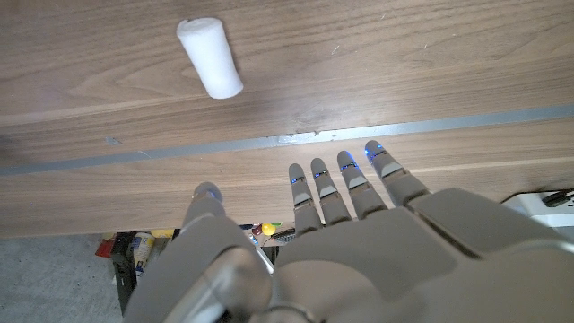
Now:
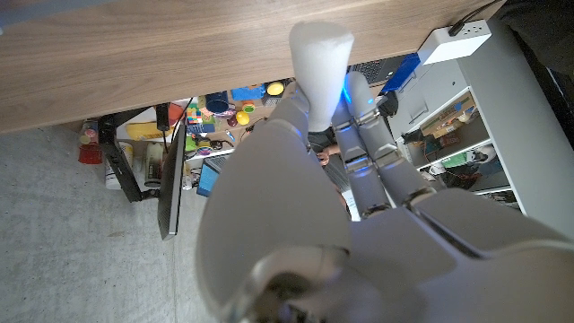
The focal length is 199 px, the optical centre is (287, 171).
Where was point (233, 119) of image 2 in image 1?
[258, 229]
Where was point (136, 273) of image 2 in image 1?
out of view
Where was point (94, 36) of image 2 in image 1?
[118, 182]
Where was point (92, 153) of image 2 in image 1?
[110, 248]
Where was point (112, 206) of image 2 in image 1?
[110, 307]
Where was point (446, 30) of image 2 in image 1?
[538, 197]
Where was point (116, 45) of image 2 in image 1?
[138, 188]
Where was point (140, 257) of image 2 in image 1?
out of view
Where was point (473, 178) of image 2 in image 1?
out of view
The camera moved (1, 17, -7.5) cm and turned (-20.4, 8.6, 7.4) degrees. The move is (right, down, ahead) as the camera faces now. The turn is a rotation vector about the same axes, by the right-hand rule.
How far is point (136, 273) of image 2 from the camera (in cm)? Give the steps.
Same point in image 1: out of view, so can't triangulate
Estimated depth ≈ 103.0 cm
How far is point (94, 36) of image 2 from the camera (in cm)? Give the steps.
Same point in image 1: (118, 182)
Lens distortion: small, but non-square pixels can throw off triangulation
Estimated depth ≈ 36.0 cm
